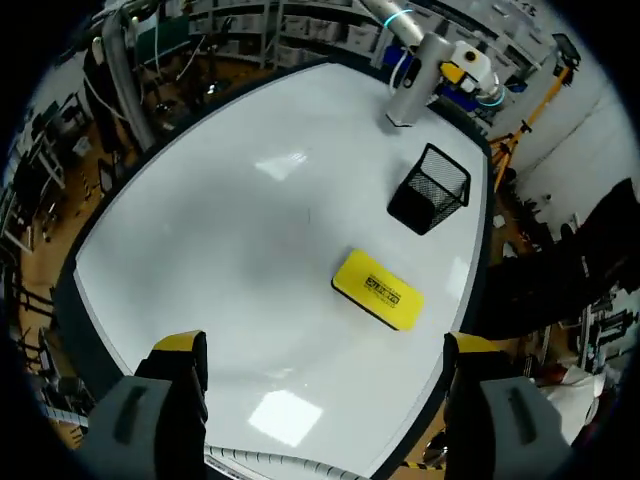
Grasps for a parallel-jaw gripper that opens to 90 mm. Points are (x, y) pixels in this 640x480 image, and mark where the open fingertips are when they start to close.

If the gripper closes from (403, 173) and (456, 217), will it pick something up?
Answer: Yes

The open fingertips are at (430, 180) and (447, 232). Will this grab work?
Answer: Yes

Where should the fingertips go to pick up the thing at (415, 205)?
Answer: [[406, 168], [458, 212]]

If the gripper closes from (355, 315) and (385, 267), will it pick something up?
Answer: Yes

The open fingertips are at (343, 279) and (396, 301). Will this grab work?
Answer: No

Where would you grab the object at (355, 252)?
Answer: [[356, 323], [393, 268]]

